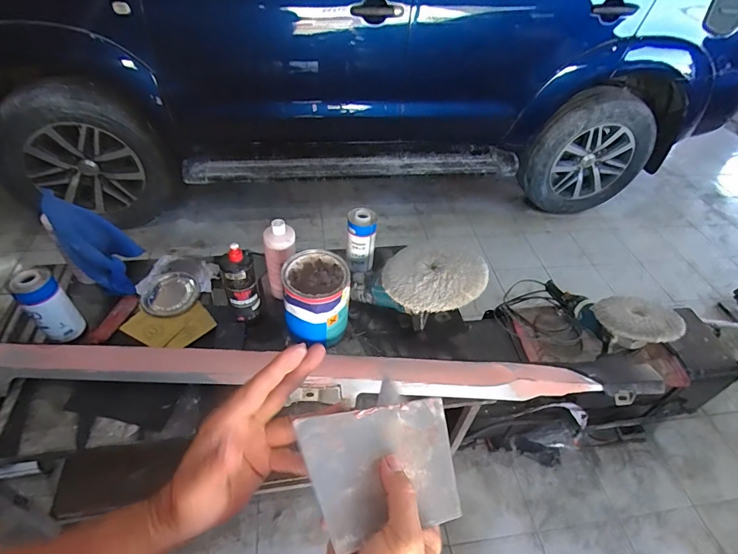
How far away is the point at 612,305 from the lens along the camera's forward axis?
1.352m

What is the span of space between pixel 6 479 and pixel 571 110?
3.172 meters

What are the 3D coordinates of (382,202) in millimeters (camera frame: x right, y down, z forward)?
(90, -488, 2663)

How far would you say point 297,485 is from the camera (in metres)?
1.288

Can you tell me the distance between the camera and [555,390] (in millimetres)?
972

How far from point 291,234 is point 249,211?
5.363ft

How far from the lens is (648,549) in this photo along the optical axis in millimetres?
1405

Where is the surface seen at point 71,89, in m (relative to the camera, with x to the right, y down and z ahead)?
(-1.463, -0.921, 1.988)

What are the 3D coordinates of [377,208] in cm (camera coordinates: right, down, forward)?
(5.2, -44.1, 259.6)

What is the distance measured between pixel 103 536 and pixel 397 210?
8.115ft

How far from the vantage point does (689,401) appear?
1.640m

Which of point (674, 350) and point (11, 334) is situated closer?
point (11, 334)

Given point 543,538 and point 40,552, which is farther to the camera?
point 543,538

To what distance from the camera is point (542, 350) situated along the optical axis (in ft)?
4.595

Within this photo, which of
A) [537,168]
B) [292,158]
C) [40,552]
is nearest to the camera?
[40,552]

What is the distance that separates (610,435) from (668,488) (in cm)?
27.9

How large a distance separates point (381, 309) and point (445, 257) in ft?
0.836

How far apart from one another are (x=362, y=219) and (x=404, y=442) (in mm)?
855

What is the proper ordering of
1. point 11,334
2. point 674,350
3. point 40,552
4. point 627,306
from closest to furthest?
1. point 40,552
2. point 11,334
3. point 627,306
4. point 674,350

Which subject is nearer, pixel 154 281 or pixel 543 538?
pixel 154 281

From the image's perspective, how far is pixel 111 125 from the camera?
2011 mm

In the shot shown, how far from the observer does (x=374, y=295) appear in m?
1.114

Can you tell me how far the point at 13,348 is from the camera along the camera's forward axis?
979 mm
